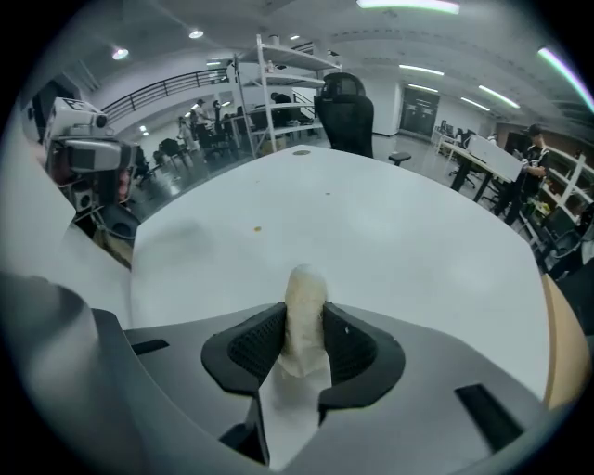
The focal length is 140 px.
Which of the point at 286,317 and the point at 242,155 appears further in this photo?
the point at 242,155

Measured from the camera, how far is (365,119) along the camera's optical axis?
56.0 cm

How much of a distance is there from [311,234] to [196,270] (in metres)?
0.151

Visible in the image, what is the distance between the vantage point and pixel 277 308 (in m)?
0.096

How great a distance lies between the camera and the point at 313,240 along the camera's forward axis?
163 millimetres

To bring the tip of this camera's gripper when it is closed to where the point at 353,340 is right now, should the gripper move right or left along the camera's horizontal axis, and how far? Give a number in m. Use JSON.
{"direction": "right", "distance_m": 0.034}

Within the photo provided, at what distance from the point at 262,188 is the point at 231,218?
9.0 centimetres

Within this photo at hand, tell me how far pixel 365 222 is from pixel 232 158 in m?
3.303

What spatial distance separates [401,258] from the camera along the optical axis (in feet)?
0.446

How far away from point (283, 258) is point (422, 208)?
0.237m

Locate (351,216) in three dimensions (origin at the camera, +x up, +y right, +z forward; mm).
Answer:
(27, 66, 187)

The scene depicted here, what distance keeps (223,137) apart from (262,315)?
397.9 cm

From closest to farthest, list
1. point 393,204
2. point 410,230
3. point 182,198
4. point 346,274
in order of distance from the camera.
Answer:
point 346,274 → point 410,230 → point 393,204 → point 182,198

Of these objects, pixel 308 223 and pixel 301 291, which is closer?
pixel 301 291

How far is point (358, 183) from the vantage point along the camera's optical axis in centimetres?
25.1

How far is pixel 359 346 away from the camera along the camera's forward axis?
0.058m

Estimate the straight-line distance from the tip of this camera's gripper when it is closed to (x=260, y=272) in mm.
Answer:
53

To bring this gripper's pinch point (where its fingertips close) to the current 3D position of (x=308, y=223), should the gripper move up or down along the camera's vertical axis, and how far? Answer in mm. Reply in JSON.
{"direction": "up", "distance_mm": 70}

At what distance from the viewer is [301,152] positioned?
410 millimetres

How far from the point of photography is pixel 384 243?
152 millimetres

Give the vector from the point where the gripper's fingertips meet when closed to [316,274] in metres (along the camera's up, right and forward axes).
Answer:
(0.021, 0.018, 0.009)

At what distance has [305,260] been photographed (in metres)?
0.146

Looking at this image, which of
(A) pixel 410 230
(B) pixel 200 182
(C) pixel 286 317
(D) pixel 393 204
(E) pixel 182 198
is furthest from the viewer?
(B) pixel 200 182

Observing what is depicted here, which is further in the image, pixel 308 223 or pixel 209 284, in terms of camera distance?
pixel 308 223

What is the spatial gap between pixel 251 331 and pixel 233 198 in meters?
0.243

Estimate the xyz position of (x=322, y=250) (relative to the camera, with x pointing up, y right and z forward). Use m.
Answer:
(-0.015, 0.021, 0.153)

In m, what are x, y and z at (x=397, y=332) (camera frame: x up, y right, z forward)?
(-0.086, 0.084, 0.096)
